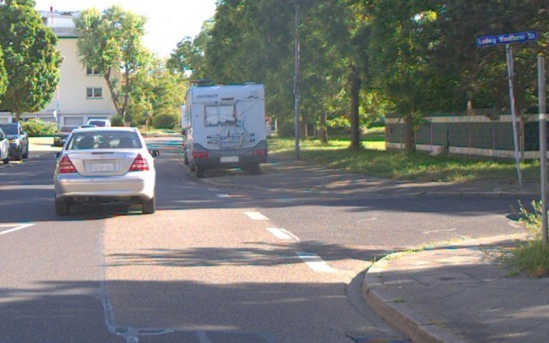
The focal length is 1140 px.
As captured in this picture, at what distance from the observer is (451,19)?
2830cm

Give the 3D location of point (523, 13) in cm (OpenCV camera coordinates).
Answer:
(589, -361, 2809)

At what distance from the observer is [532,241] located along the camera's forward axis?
1259 centimetres

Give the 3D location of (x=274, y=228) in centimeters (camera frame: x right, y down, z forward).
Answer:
(0, 78, 1660)

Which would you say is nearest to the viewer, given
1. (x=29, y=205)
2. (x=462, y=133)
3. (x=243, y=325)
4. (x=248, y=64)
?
(x=243, y=325)

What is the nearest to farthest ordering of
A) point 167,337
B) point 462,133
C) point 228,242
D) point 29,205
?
point 167,337 < point 228,242 < point 29,205 < point 462,133

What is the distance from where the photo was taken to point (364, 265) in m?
13.1

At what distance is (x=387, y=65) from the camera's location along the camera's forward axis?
32349 mm

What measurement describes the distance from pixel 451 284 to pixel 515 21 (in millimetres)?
17748

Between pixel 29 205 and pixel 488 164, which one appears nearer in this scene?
pixel 29 205

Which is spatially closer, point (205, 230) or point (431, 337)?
point (431, 337)

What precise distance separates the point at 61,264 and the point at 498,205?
34.5 ft

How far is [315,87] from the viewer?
1695 inches

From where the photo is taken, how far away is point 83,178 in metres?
17.8

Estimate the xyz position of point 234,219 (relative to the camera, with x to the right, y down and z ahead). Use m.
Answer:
(-0.63, 0.72, 18.10)

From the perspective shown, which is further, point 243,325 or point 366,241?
point 366,241

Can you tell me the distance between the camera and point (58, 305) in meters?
9.74

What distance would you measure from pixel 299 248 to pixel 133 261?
2521 mm

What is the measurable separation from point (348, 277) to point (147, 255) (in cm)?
256

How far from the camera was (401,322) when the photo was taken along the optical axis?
9.69 meters

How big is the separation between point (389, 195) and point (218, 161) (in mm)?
10950

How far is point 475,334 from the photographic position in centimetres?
855

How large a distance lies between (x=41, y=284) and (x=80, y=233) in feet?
17.8
